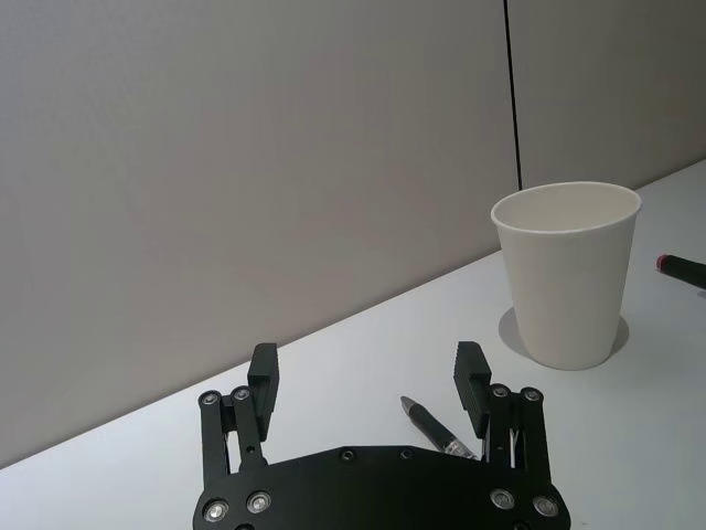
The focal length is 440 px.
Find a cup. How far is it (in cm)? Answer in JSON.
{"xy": [565, 232], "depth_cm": 24.9}
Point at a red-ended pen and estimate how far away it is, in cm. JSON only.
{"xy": [682, 269], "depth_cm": 36.3}
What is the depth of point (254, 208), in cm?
37.4
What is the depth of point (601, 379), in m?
0.290
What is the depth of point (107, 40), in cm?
29.6
